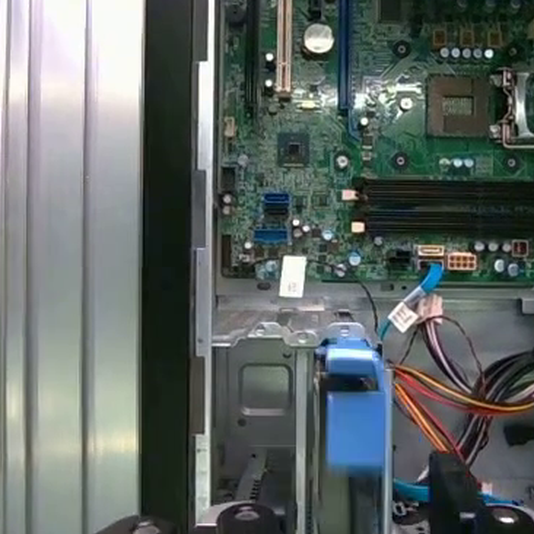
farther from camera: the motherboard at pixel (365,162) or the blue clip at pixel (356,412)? the motherboard
